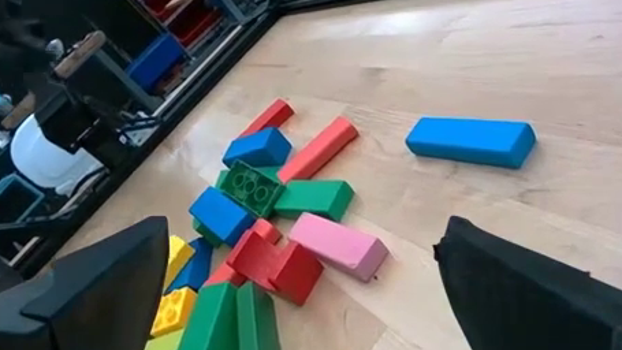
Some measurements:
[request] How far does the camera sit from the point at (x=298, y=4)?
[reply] ~69.3 cm
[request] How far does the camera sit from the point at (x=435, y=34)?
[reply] ~40.9 cm
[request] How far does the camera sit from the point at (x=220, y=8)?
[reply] ~339.3 cm
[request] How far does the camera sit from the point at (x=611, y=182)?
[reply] ~22.3 cm
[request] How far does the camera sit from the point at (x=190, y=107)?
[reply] ~72.5 cm
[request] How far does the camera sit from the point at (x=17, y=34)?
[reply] ~42.0 cm
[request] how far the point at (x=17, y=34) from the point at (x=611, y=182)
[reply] ~50.7 cm
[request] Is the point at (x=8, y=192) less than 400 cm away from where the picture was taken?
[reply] yes
